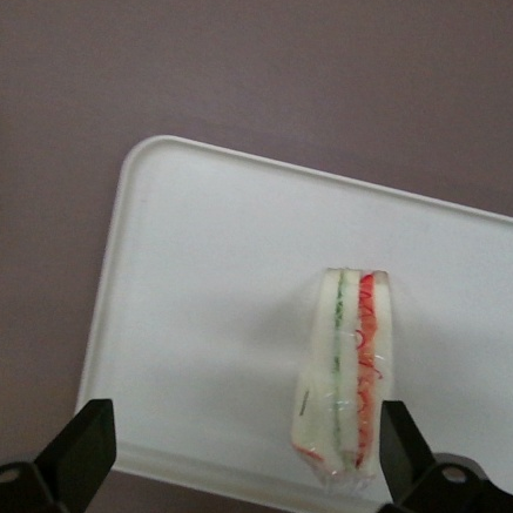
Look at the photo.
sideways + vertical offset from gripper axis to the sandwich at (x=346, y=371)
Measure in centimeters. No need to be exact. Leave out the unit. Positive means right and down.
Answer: (+6, +5)
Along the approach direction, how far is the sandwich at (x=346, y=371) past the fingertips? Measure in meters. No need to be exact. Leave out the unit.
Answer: 0.16
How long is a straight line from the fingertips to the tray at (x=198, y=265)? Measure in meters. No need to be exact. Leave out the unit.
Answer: 0.20
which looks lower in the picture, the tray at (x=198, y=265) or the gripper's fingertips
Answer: the gripper's fingertips
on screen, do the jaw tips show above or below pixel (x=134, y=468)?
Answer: above
